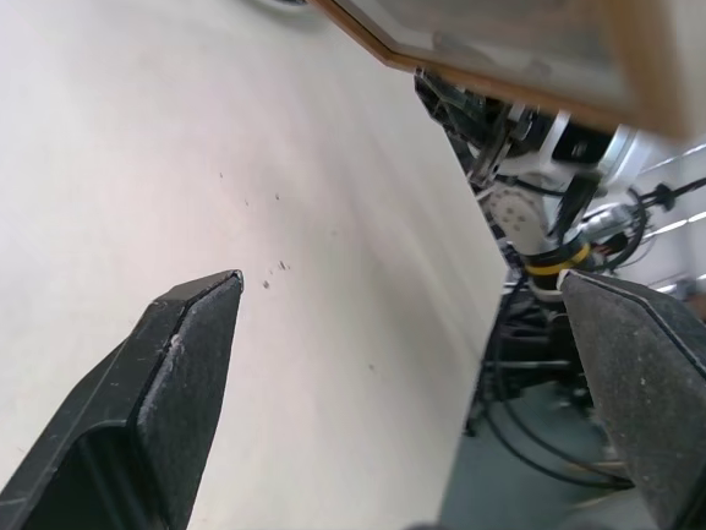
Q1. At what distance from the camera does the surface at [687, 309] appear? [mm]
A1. Roughly 76 millimeters from the viewpoint.

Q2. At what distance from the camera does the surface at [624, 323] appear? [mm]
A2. Roughly 81 millimeters from the viewpoint.

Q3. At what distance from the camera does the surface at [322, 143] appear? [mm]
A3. Roughly 338 millimeters from the viewpoint.

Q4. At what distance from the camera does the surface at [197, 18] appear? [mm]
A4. Roughly 275 millimeters from the viewpoint.

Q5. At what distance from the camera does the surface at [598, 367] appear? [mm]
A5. Roughly 88 millimeters from the viewpoint.

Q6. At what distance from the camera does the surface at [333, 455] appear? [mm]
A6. Roughly 224 millimeters from the viewpoint.

